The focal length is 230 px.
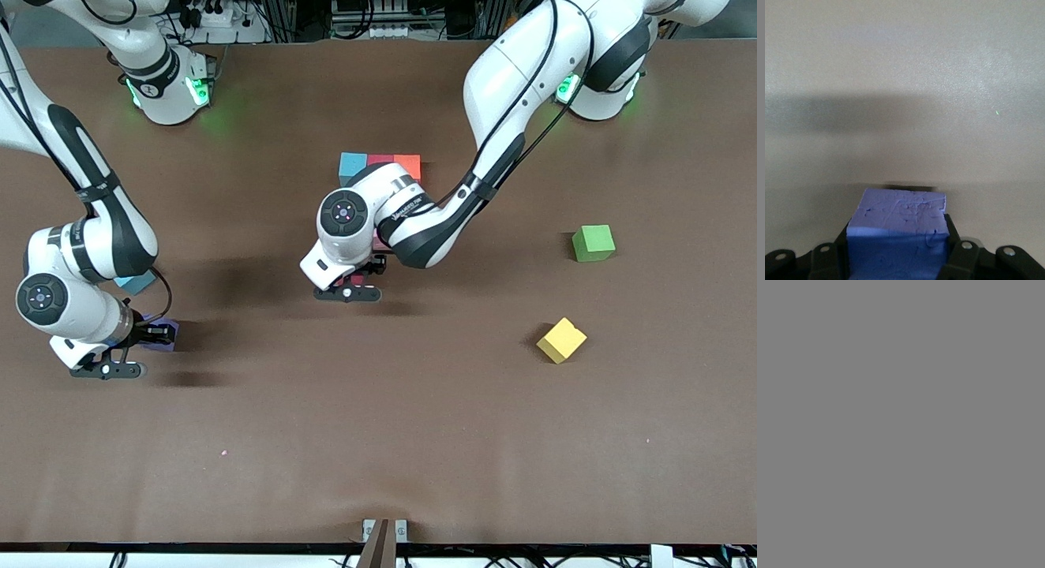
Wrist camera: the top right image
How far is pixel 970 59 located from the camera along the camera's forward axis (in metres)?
0.17

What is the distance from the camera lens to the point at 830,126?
0.597 ft

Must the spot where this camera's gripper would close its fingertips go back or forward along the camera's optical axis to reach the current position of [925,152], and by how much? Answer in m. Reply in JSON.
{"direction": "forward", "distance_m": 0.020}

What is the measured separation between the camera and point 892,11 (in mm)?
164

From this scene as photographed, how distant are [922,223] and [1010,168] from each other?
0.328 ft

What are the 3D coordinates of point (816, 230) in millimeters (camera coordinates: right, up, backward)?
(-77, -79, -200)

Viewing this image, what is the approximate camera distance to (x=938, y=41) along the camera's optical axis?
0.548 ft

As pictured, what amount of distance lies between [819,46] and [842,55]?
0.69 inches

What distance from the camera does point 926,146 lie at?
0.18 meters

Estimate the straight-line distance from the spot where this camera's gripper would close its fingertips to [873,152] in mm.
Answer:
59

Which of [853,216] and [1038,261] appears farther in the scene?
[1038,261]

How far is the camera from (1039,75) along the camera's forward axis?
0.17 metres

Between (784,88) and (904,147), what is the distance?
104 millimetres

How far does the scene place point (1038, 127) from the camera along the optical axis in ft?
0.58

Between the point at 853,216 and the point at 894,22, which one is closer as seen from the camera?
the point at 853,216

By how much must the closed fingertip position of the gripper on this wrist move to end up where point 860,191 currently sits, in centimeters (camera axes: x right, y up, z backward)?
(-3.5, 1.7, -2.8)

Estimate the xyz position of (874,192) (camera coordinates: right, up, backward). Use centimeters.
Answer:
(-2.1, -3.7, -16.0)

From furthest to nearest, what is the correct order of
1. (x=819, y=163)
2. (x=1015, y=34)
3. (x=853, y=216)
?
(x=819, y=163), (x=1015, y=34), (x=853, y=216)

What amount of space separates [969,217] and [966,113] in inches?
3.56

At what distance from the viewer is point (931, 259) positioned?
0.12m

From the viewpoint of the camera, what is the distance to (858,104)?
0.584ft

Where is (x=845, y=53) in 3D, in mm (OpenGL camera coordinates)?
(-45, 64, -171)

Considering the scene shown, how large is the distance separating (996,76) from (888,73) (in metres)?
0.08

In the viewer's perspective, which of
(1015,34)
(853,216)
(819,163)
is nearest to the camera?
(853,216)

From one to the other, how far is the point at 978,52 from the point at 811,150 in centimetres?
15.2

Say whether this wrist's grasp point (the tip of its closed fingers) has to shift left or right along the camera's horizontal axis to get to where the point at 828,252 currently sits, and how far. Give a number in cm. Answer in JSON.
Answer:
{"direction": "left", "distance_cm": 3.4}
